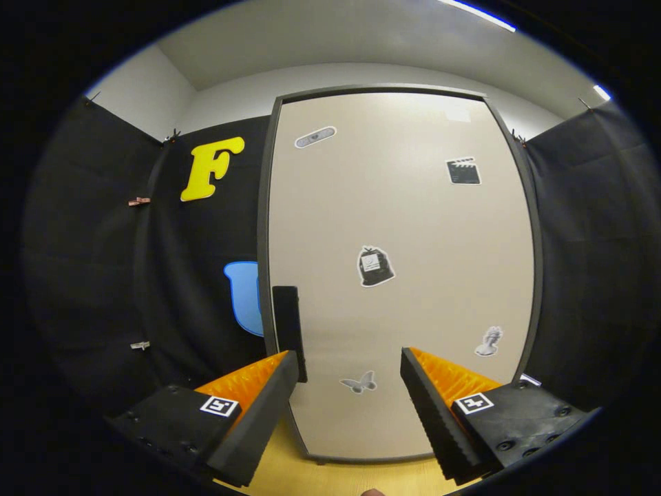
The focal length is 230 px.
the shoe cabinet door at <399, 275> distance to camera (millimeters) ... 262
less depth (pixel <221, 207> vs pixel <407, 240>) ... pixel <407, 240>
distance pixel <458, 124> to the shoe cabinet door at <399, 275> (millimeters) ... 280
